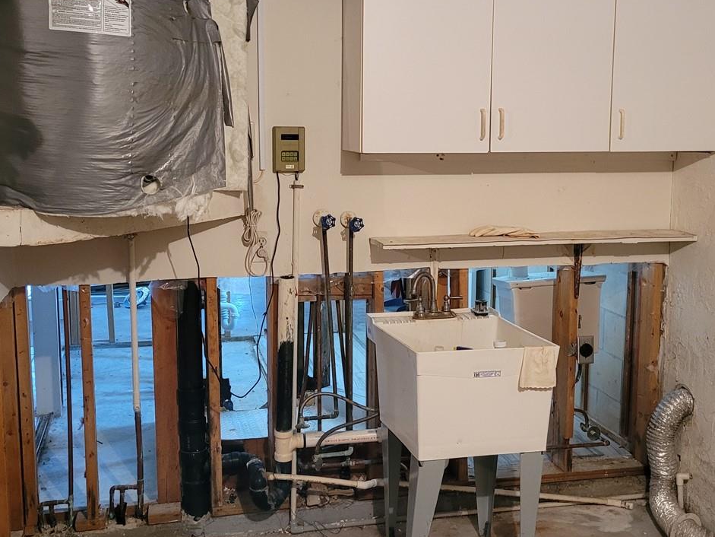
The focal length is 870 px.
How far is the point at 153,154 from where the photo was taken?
7.96 feet

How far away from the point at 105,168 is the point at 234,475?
1593 millimetres

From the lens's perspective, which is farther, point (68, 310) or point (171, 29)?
point (68, 310)

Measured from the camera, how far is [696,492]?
3.52 meters

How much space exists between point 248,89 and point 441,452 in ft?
4.81

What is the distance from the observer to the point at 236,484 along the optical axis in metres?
3.48

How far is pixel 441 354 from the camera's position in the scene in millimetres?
2751

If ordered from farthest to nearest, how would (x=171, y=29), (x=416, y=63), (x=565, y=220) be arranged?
1. (x=565, y=220)
2. (x=416, y=63)
3. (x=171, y=29)

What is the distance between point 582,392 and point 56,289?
8.57 feet

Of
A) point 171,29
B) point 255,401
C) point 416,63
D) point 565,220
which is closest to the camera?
point 171,29

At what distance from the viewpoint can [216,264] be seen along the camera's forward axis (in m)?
3.26

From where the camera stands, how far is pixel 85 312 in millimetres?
3222

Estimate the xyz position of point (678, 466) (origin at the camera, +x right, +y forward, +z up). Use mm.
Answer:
(1329, 3568, -820)

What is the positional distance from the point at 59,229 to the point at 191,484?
1283 mm

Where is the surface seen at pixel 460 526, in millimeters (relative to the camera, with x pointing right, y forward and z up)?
(411, 3453, -1033)

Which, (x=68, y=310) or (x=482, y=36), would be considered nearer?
(x=482, y=36)

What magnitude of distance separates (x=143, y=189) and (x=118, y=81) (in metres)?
0.30

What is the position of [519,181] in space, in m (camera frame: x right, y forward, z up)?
(0.65, 3.50, 0.35)

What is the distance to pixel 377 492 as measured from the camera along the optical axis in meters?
3.56

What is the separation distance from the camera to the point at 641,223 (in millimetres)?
3645

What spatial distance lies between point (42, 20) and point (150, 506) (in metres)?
1.91

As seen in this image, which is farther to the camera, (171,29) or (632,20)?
(632,20)

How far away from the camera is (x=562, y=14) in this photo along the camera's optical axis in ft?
10.1
